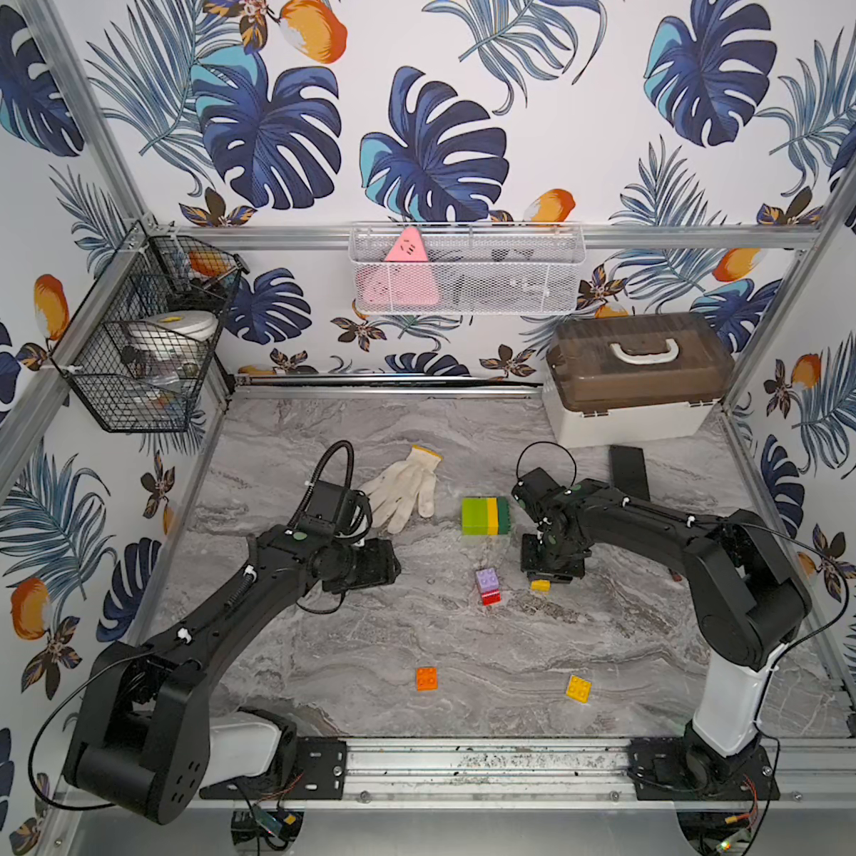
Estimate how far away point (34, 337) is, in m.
0.717
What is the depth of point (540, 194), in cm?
89.9
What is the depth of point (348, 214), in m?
0.938
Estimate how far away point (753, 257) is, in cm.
99.6
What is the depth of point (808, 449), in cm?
100.4
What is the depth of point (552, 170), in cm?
87.2
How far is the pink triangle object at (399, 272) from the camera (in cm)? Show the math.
Opposite edges: (399, 236), (399, 309)
True size ≈ 11.9 cm
Apparent size = 309 − 236 = 73 px
Focal length ≈ 530 px
Depth = focal length × true size / apparent size = 530 × 11.9 / 73 = 86.4 cm
